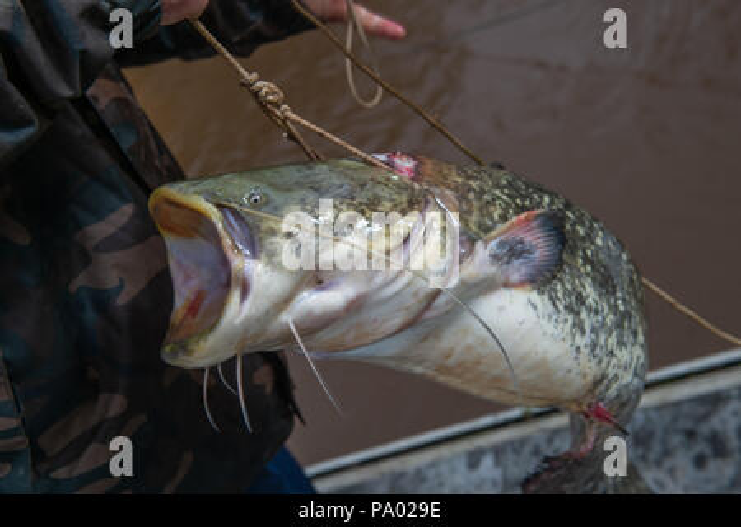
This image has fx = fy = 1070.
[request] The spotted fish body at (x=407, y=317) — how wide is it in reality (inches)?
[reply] 7.0 in
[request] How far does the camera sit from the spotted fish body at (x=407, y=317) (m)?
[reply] 0.873 m
